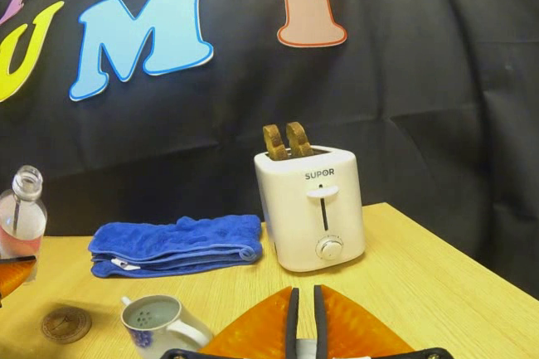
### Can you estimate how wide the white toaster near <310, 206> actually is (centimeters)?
12.4

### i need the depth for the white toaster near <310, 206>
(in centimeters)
30.8

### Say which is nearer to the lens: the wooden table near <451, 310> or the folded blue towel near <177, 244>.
wooden table

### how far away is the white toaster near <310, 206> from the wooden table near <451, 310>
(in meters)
0.206

